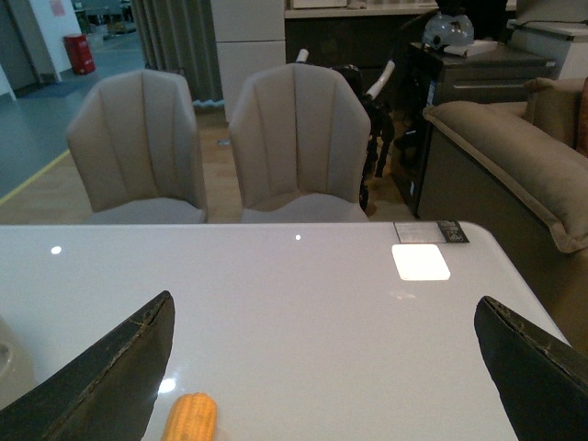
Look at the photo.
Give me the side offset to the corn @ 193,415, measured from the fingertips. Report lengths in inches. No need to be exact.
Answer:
It's 4 in to the left.
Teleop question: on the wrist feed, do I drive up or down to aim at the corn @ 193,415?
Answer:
Looks like down.
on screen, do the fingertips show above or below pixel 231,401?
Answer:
In the photo, the fingertips are above pixel 231,401.
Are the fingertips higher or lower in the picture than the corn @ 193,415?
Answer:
In the picture, the fingertips appear higher than the corn @ 193,415.
